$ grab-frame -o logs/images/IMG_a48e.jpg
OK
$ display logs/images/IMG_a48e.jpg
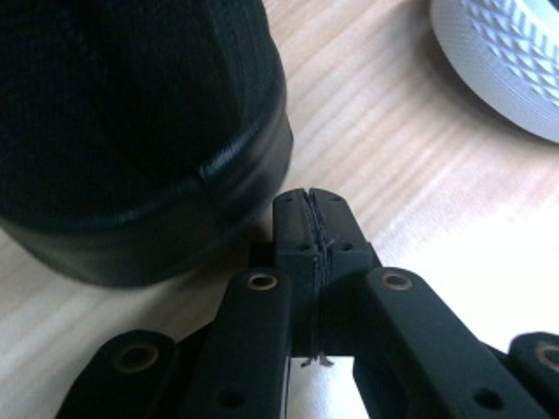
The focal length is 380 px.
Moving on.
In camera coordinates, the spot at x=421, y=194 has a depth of 128 mm.
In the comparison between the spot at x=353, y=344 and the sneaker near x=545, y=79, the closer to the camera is the spot at x=353, y=344.
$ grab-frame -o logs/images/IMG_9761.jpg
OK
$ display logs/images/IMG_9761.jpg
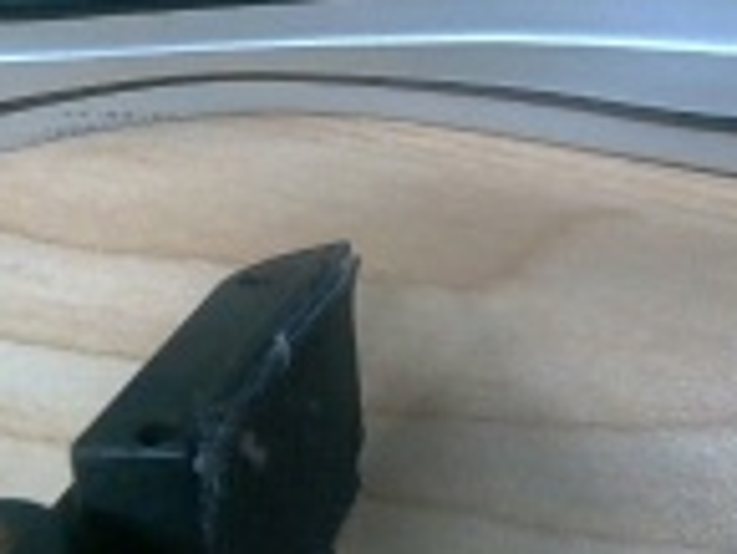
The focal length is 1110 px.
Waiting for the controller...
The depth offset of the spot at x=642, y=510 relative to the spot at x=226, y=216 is -25 mm.
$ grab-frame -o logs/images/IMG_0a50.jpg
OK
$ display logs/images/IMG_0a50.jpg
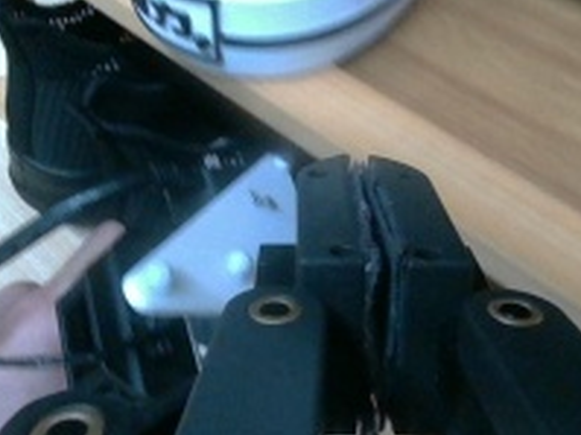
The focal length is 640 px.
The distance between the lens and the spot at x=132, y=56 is 293 mm.
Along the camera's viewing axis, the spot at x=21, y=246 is 198 mm out.
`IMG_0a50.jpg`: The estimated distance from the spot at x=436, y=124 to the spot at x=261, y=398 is 104 mm.
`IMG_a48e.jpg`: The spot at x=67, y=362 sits 100 mm from the camera.
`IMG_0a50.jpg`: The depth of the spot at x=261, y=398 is 62 mm.
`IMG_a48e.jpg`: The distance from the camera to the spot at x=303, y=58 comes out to 141 mm.
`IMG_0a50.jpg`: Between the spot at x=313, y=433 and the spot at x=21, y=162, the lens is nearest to the spot at x=313, y=433.
